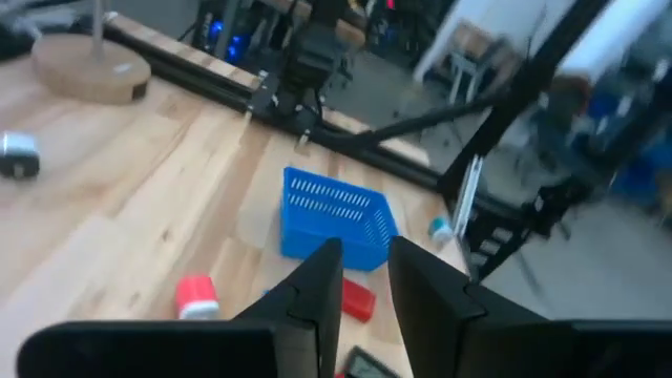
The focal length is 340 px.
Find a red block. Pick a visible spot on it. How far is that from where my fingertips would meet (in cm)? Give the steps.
Where the fingertips would meet: pixel (369, 252), depth ≈ 11.0 cm
Red block: pixel (358, 297), depth ≈ 38.6 cm
Ahead = object depth − fingertip depth = 38.6 − 11.0 = 27.6 cm
Right of the fingertips ≈ 1.3 cm
Down from the fingertips ≈ 10.0 cm
Total distance = √(ahead² + right² + down²) = √(27.6² + 1.3² + 10.0²) = 29.4 cm
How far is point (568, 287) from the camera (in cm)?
245.6
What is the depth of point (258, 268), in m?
0.379
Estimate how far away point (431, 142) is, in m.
3.545
